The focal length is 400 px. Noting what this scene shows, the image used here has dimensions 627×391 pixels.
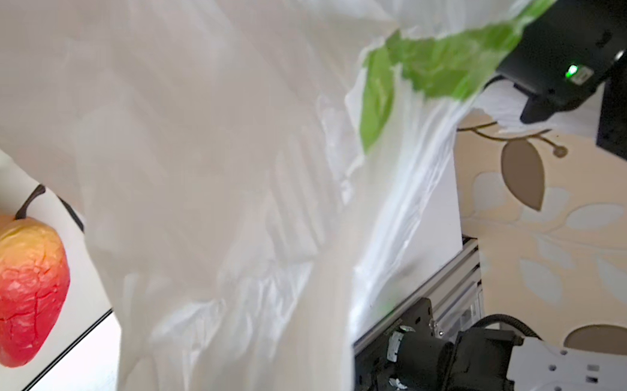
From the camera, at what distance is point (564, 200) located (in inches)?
27.83

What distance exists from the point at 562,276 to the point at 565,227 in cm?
7.6

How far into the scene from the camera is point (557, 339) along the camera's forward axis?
2.495 feet

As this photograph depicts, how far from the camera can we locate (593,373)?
15.46 inches

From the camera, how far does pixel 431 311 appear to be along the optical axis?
24.86 inches

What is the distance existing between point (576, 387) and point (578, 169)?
1.271ft

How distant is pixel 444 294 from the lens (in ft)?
2.230

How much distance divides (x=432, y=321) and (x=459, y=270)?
0.420 feet

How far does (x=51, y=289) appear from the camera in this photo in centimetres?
18.1

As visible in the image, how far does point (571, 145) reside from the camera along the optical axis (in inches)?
26.97

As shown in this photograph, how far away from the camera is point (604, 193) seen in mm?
676

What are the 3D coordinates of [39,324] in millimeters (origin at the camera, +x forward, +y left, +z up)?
(180, 137, -61)

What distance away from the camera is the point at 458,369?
464 millimetres

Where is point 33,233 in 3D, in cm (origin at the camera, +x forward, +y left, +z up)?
(17.1, 13.5, -1.8)

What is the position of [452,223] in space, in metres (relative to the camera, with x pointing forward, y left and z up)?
(0.705, -0.211, -0.040)
